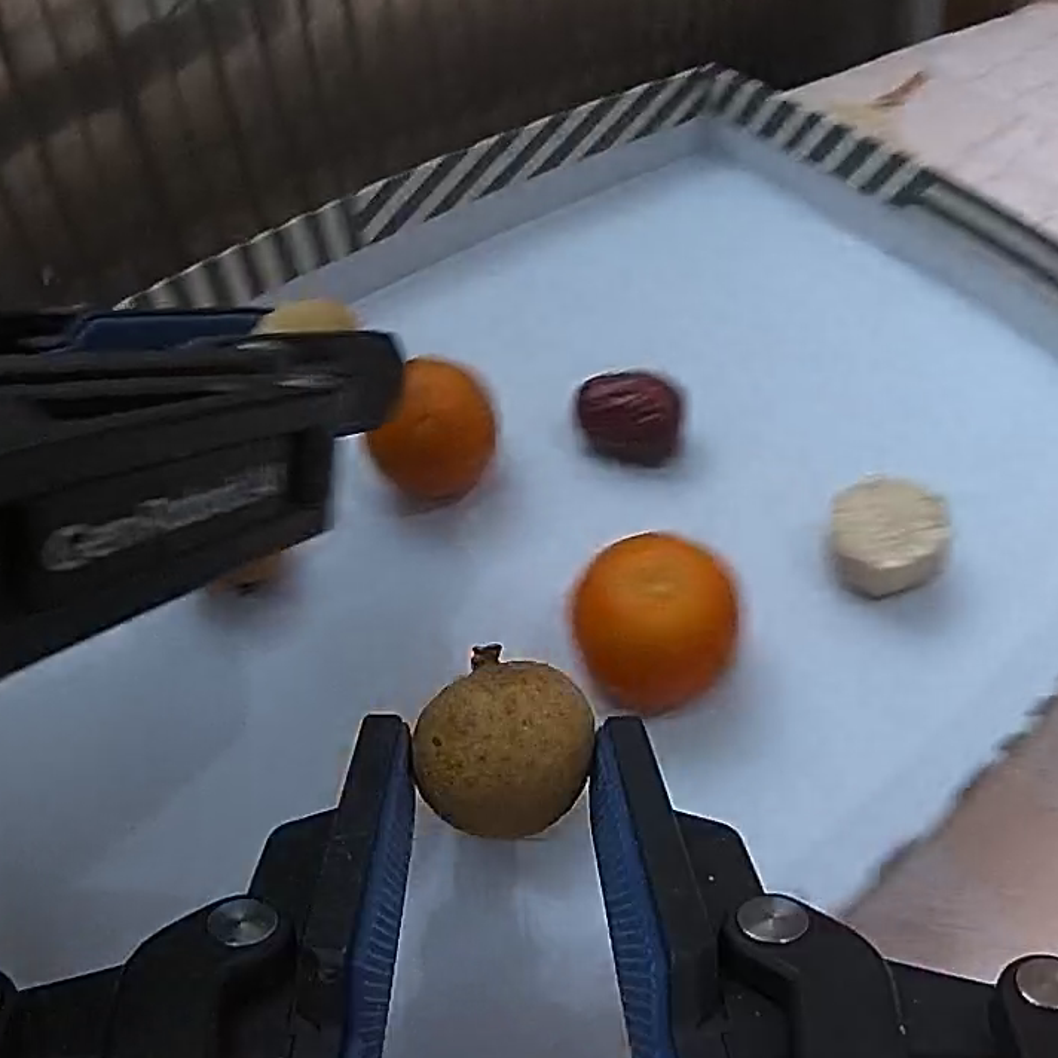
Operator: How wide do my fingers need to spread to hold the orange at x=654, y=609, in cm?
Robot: About 3.1 cm
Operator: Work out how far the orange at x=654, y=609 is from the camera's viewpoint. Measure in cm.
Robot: About 16.2 cm
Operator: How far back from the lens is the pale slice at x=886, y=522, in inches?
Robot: About 7.1 in
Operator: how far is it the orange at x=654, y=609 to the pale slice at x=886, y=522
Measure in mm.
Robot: About 60 mm
